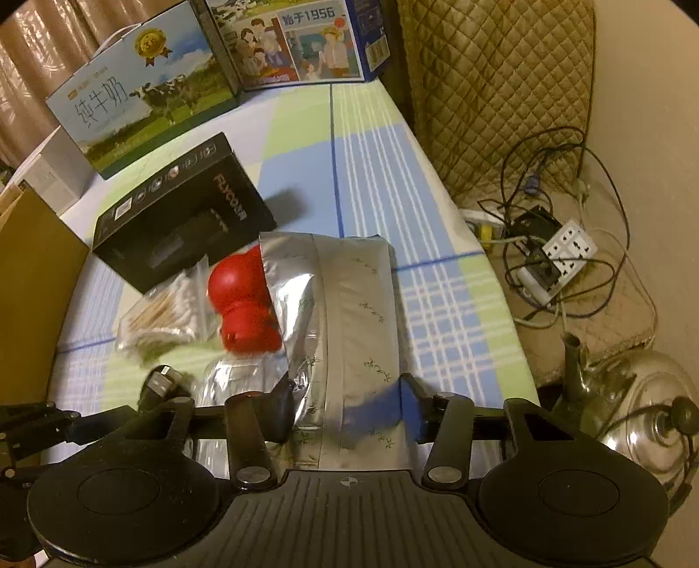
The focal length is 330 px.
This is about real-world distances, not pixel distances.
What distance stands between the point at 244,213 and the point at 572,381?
38.7 cm

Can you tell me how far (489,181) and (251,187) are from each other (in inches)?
21.49

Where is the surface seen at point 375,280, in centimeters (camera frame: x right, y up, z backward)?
(1.2, 1.0, -15.3)

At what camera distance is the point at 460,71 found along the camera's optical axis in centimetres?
40.1

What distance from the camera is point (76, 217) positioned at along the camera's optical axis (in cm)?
39.0

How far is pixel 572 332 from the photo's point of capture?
45.6cm

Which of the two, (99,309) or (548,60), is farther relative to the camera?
(548,60)

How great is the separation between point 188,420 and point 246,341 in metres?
0.102

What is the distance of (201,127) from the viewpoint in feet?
1.313

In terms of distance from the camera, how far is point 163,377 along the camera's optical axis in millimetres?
169

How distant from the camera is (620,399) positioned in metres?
0.250

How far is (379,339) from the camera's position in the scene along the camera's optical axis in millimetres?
138

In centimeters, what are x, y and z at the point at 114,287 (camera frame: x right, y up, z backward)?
(-24.0, 1.5, -27.0)

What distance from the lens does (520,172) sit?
1.895 ft

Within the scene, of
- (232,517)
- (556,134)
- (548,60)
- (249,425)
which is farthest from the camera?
(556,134)

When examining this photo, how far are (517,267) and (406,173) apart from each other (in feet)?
1.150

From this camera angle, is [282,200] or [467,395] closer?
[467,395]

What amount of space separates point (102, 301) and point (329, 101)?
1.139 ft

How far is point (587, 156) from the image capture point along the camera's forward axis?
530mm

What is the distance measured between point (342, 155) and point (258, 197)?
10.3 cm

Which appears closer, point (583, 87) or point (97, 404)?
point (97, 404)

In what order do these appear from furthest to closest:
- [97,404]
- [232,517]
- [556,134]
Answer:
1. [556,134]
2. [97,404]
3. [232,517]

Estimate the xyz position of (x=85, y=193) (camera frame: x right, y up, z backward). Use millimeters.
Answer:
(-485, 201, -427)
